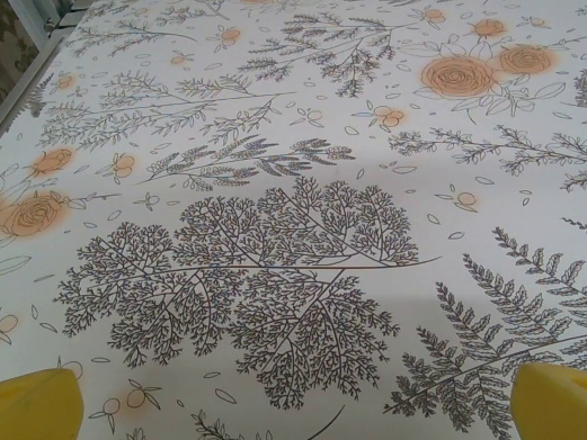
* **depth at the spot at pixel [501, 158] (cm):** 21.0
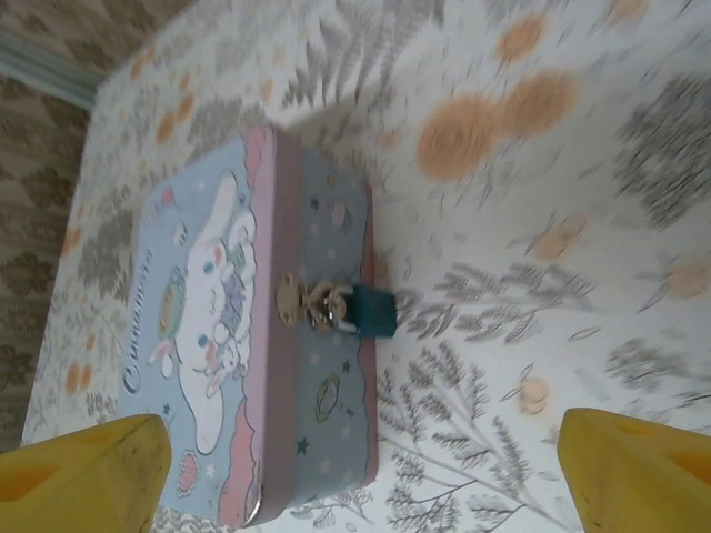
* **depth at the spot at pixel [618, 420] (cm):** 8.3
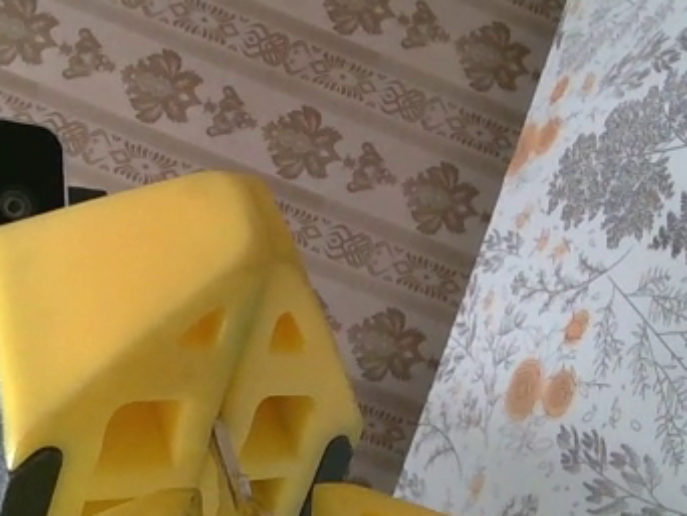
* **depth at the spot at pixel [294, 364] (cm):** 9.8
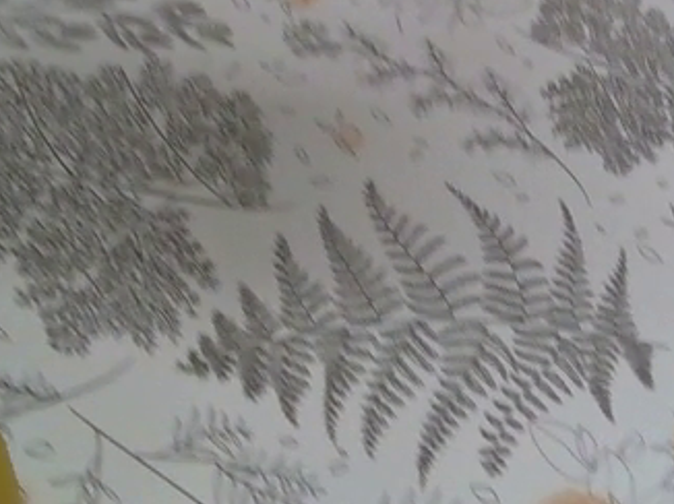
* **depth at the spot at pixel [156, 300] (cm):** 26.5
